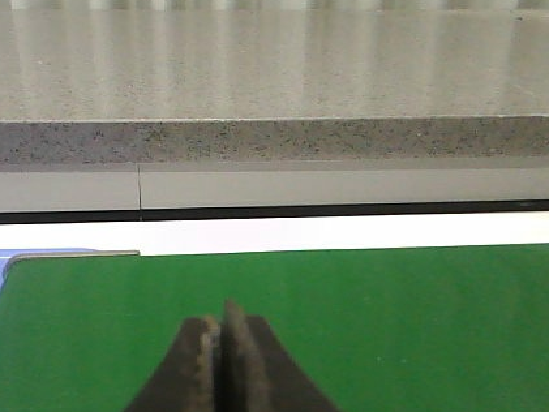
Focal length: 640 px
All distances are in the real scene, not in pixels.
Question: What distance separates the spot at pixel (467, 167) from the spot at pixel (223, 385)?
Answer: Close to 52.5 centimetres.

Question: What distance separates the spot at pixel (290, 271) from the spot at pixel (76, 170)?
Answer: Close to 26.5 centimetres.

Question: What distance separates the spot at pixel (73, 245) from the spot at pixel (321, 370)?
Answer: Close to 30.5 centimetres.

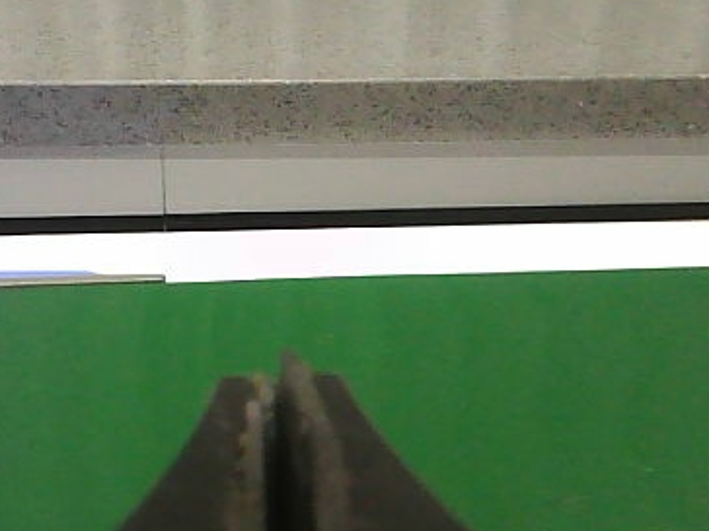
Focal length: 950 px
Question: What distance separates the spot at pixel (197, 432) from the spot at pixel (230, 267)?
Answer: Close to 44.3 centimetres.

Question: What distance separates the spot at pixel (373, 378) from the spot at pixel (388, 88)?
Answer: Close to 25.4 centimetres.

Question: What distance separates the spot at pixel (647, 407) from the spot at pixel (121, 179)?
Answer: Close to 34.9 centimetres.

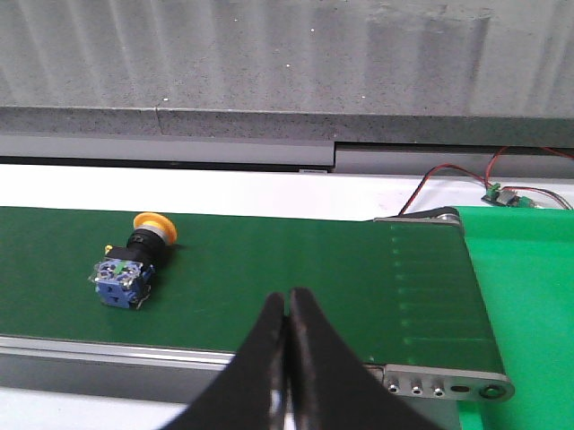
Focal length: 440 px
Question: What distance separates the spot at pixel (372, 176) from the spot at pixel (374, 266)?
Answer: Close to 25.2 centimetres.

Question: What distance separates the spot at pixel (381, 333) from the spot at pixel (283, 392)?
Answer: Close to 25.7 centimetres.

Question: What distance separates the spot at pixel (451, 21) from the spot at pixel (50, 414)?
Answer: Close to 84.4 centimetres.

